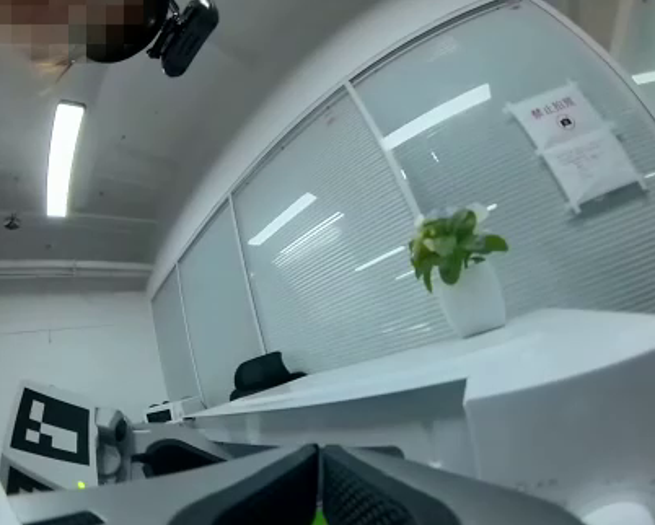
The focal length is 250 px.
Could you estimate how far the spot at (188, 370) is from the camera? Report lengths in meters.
About 2.048 m from the camera.

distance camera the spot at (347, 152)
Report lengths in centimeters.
Maybe 123.5 cm.

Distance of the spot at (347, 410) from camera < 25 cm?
yes

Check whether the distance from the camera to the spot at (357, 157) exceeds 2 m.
no

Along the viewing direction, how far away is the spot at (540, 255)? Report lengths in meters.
I'd say 0.696 m.

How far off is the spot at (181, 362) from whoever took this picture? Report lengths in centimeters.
The depth is 214.2 cm.

